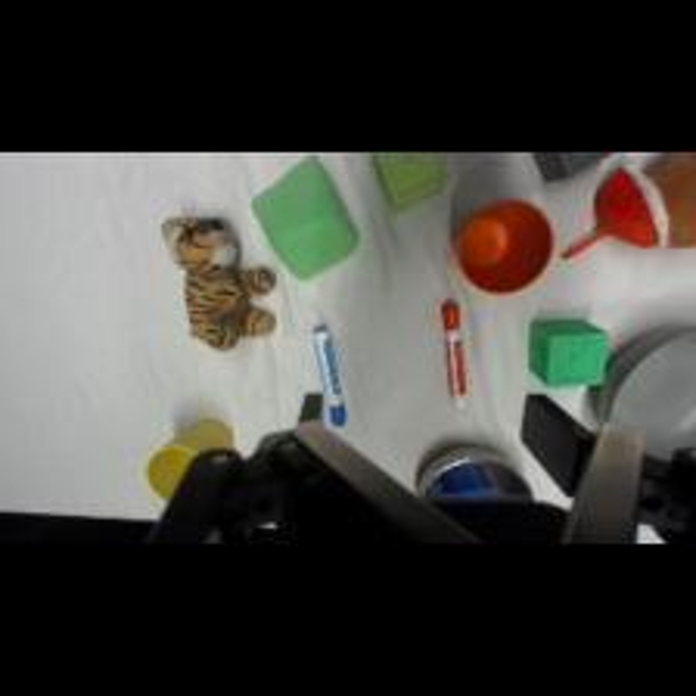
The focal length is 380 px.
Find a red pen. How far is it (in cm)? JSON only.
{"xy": [452, 312], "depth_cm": 40.6}
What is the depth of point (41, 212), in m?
0.41
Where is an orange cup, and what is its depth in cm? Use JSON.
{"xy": [504, 247], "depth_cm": 39.0}
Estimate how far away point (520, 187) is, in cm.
37.7
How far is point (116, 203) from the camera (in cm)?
40.6
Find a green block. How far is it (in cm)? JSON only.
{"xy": [302, 215], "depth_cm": 35.5}
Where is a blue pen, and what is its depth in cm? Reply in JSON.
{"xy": [321, 340], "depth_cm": 42.3}
